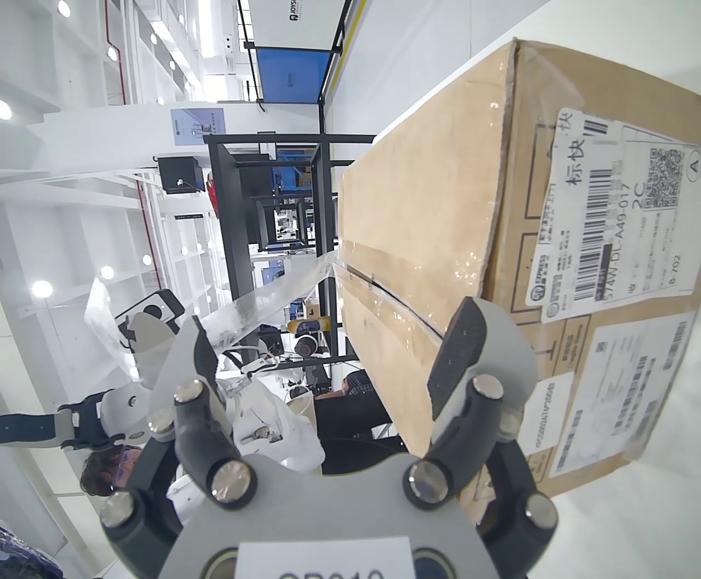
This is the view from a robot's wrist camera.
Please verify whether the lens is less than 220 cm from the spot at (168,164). No
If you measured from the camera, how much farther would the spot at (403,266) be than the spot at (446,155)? 5.2 cm
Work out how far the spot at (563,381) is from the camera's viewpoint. 13.2 cm
